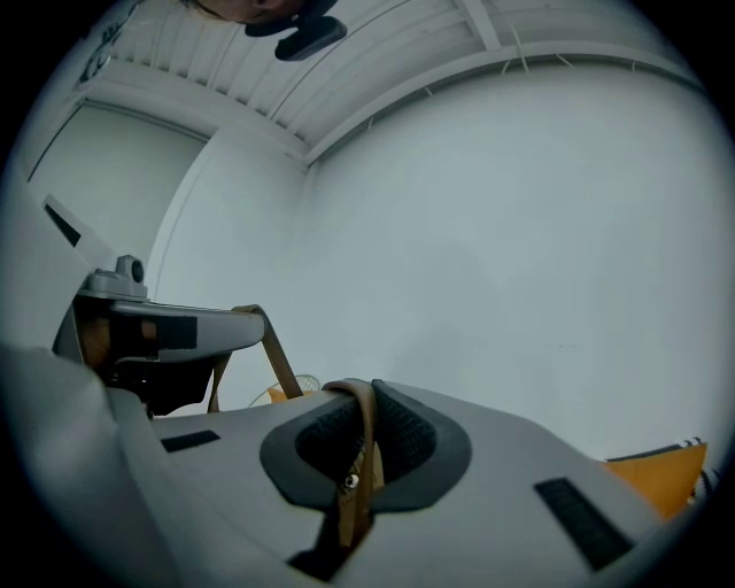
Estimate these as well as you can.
> Identify the one closer to the camera: the surface at (281, 303) or the surface at (372, 170).
The surface at (372, 170)
> Is it the surface at (232, 279) or the surface at (323, 153) that's farther from the camera?
The surface at (323, 153)
> Can you tell how far the surface at (286, 224) is from the camera in metres?
1.63 meters
> the depth at the surface at (410, 236) in metres?
0.85 meters
> From this vantage point, how far off is the surface at (301, 267) in metres?
1.42 meters
> Determine the distance from the surface at (301, 267) to the surface at (410, 236). In metres, please.
0.97 meters
> Distance between the surface at (323, 153) and the surface at (281, 303) please
In metres, please.
1.80 meters
